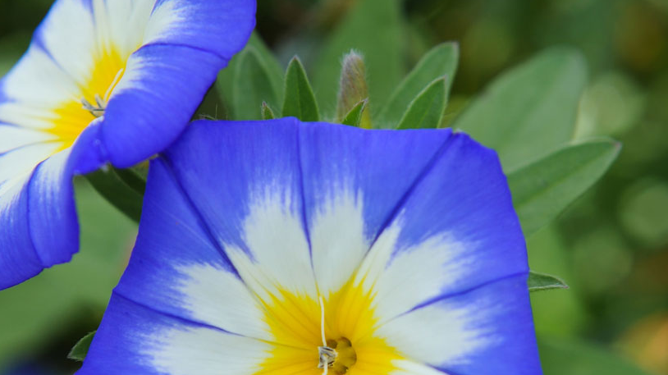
Query: Could you estimate how far the blue morning glory flower at (322,352) is from the camera? Report lengths in centimetres. No need to be exact. Use a full sentence.
Result: The camera sees the blue morning glory flower at (322,352) at a depth of 12 centimeters.
Query: Estimate how far from the lens the yellow flower throat at (324,354) is. Report lengths in centimetres. No need to be exact. Use a full sentence.
Result: The range from the camera to the yellow flower throat at (324,354) is 12 centimeters.
Query: What's the straight distance from the yellow flower throat at (324,354) over to the flower center at (88,98)? Report lengths in centimetres. No need to be exact. Use a full sentence.
Result: The yellow flower throat at (324,354) and the flower center at (88,98) sit about 3 centimeters from each other.
